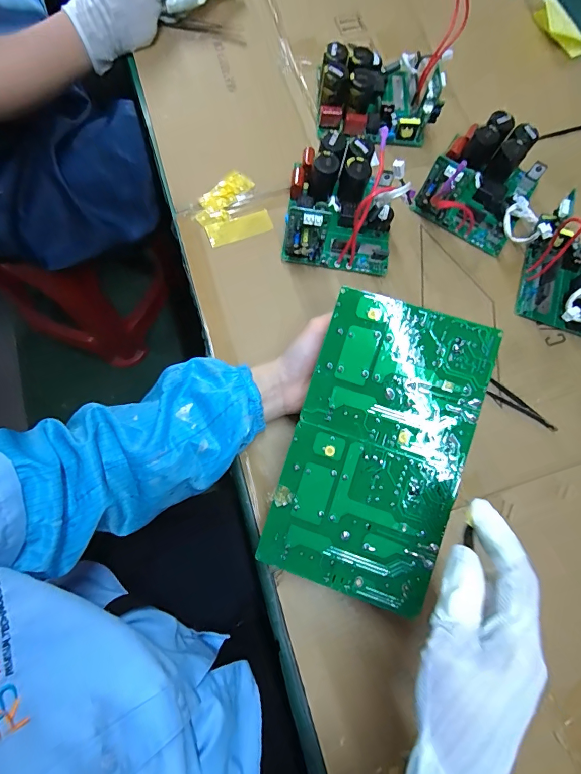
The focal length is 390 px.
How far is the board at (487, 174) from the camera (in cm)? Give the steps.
Opposite edges: (513, 117), (449, 233)
True size ≈ 15.5 cm
Size in pixels = √((513 - 449)² + (233 - 117)²) = 132 px
Distance from the camera = focal length × true size / size in pixels = 390 × 15.5 / 132 = 45.8 cm
